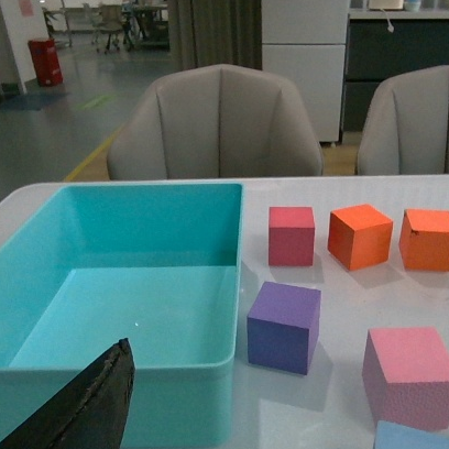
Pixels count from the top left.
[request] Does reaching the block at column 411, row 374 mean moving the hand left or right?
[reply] Right, no doubt.
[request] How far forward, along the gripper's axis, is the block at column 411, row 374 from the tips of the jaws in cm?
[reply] Around 16.4 centimeters to go.
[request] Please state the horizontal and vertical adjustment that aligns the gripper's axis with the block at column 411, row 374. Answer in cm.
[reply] The gripper should go 10.7 centimeters to the right and 18.7 centimeters down.
